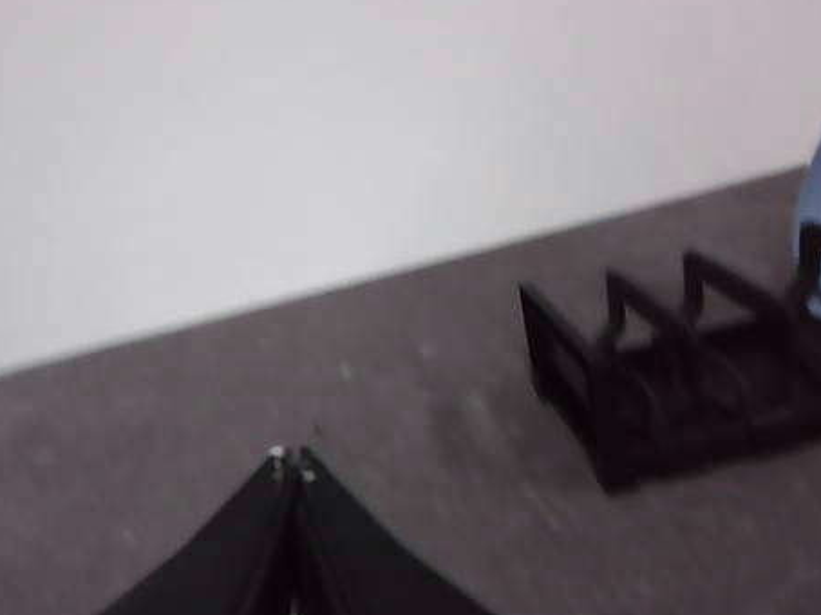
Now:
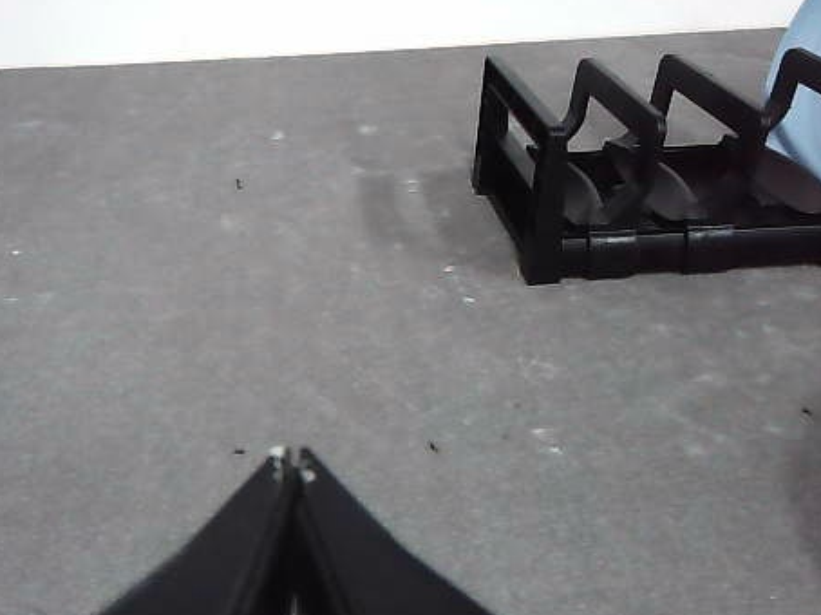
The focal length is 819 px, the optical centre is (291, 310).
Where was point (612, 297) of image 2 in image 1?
[693, 498]
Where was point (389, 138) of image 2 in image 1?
[449, 357]
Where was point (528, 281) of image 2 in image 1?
[608, 492]
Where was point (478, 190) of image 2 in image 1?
[542, 399]
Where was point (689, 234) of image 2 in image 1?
[751, 421]
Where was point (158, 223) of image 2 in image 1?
hidden
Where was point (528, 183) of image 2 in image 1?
[583, 400]
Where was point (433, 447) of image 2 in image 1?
out of view
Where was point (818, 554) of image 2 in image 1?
out of view
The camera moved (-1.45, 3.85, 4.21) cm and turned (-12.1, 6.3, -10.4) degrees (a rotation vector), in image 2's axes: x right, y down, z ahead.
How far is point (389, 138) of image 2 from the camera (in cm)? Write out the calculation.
Match in image 1: (449, 357)
Lens distortion: small
Corrected for the turn = (449, 357) rotated by (12.1, -6.3, 10.4) degrees = (363, 204)
Parallax in y = 204 - 138 = 66 px
Pixels from centre = 204 - 310 = -106 px
Depth = (focal length * move down - pixels from centre * move ahead) / parallax = (819 * 3.85 - (-106) * 4.21) / 66 = (3153.15 - (-446.26)) / 66 = 3599.41 / 66 = 54.5 cm
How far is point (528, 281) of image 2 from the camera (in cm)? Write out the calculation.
Match in image 1: (608, 492)
Lens distortion: small
Corrected for the turn = (608, 492) rotated by (12.1, -6.3, 10.4) degrees = (481, 356)
Parallax in y = 356 - 281 = 75 px
Pixels from centre = 356 - 310 = 46 px
Depth = (focal length * move down - pixels from centre * move ahead) / parallax = (819 * 3.85 - 46 * 4.21) / 75 = (3153.15 - 193.66) / 75 = 2959.49 / 75 = 39.5 cm
